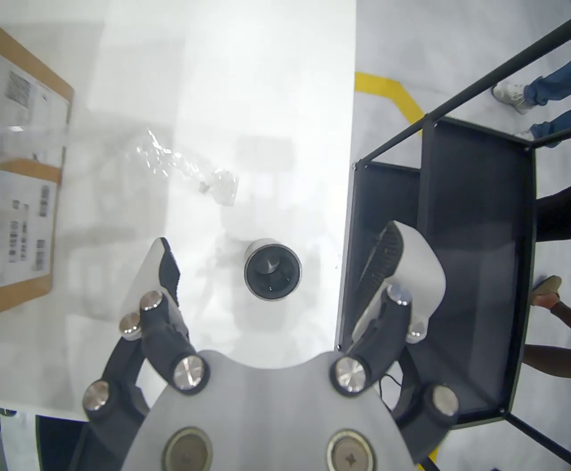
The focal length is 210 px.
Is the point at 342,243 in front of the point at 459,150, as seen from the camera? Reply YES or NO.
YES
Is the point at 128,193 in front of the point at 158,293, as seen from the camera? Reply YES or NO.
NO
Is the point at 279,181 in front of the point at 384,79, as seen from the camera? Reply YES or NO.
YES
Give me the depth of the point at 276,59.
24.9 centimetres
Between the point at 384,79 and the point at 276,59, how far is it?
93.9 centimetres
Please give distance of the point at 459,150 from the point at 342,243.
51.3 centimetres
